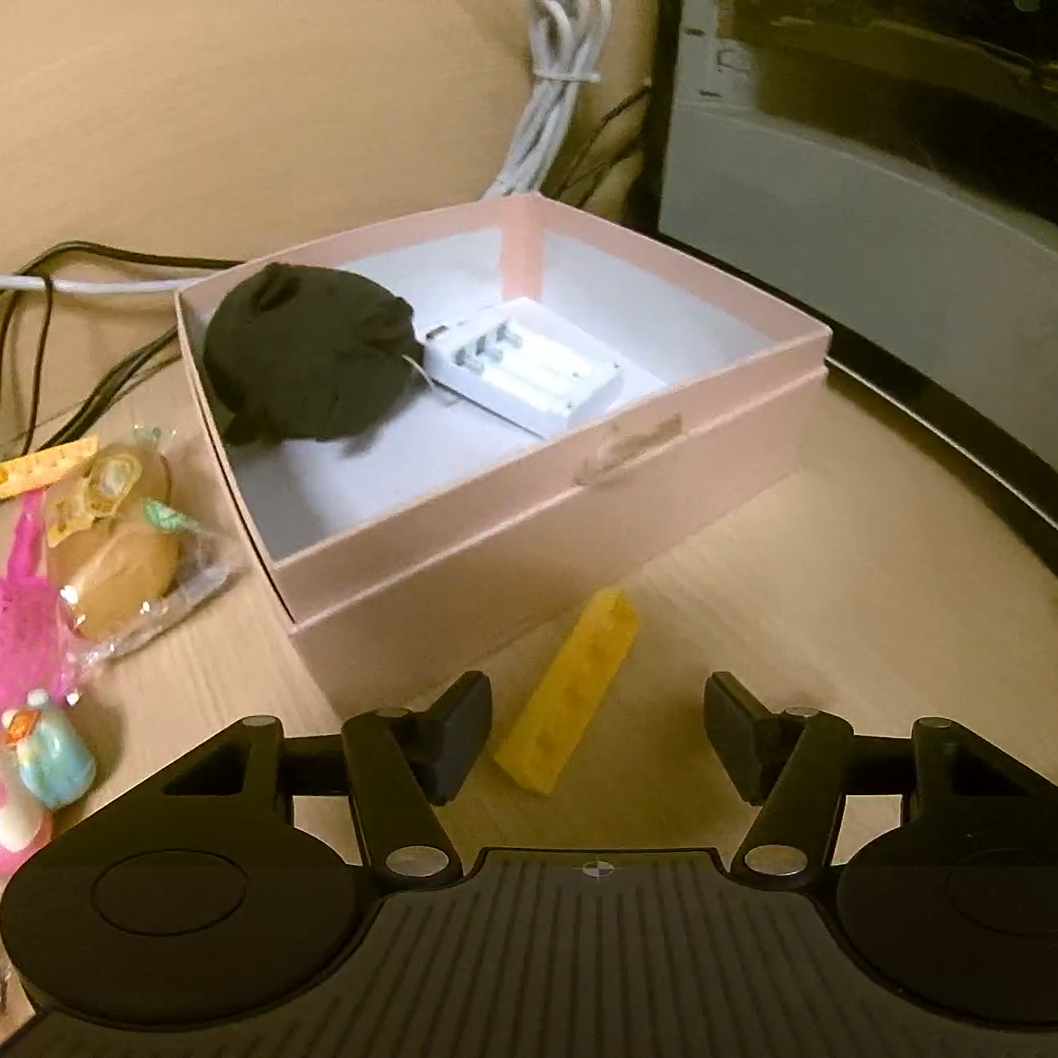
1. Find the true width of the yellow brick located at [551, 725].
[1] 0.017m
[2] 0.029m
[1]
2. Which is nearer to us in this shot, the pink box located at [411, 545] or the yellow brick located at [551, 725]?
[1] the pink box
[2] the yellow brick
[1]
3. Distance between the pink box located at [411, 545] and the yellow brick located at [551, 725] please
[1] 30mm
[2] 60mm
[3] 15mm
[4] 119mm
[2]
